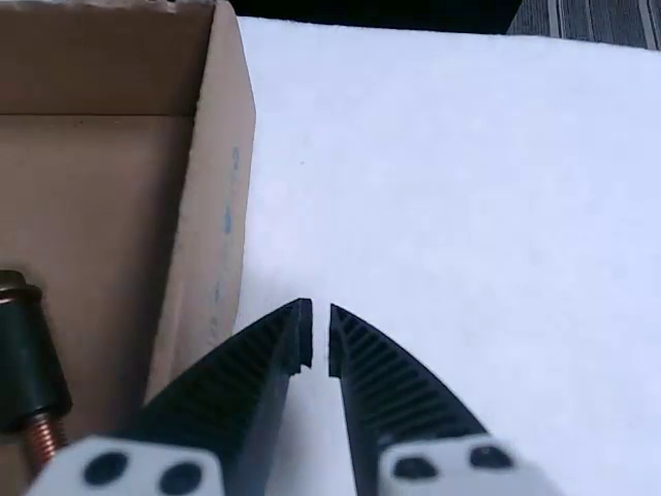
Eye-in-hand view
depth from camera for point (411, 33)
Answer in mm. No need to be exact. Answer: 211
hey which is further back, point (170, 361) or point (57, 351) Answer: point (57, 351)
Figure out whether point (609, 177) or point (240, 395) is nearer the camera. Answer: point (240, 395)
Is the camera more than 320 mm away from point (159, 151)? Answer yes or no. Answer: no
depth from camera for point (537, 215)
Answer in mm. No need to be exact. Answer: 174
